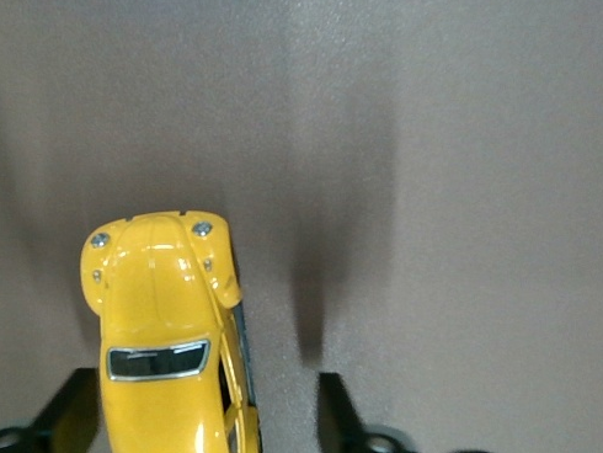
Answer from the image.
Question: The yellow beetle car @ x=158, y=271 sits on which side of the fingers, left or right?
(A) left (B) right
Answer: A

